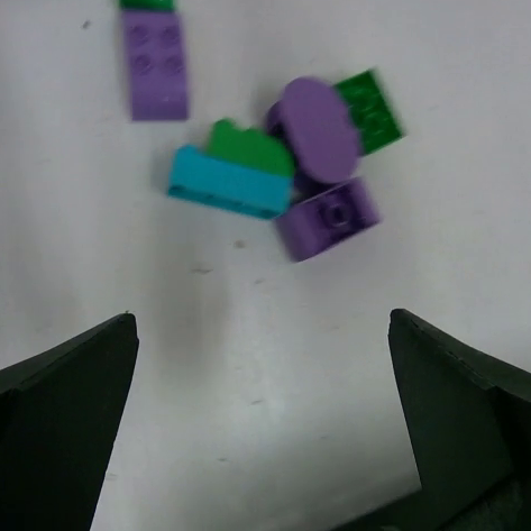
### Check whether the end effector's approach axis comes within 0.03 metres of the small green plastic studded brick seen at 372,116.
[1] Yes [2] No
[2] No

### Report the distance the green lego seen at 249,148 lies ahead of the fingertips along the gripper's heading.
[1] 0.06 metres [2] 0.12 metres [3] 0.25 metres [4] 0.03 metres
[2] 0.12 metres

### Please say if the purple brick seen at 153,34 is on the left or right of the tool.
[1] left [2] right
[1] left

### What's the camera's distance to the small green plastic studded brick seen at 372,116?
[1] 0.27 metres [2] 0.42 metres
[1] 0.27 metres

